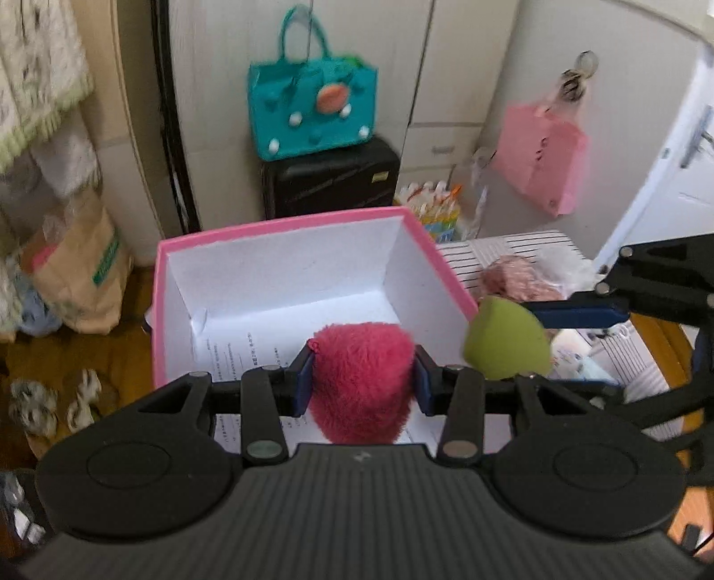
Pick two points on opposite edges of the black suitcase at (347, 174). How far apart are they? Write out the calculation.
True size ≈ 36.8 cm
Endpoints: (261, 184), (400, 168)
Apparent size = √((400 − 261)² + (184 − 168)²) = 140 px
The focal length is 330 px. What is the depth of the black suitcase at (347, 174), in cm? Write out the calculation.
Distance = focal length × true size / apparent size = 330 × 36.8 / 140 = 86.7 cm
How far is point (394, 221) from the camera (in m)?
0.288
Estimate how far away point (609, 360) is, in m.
0.332
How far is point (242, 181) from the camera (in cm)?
93.9
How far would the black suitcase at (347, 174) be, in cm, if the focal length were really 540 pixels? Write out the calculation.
Distance = focal length × true size / apparent size = 540 × 36.8 / 140 = 141.9 cm
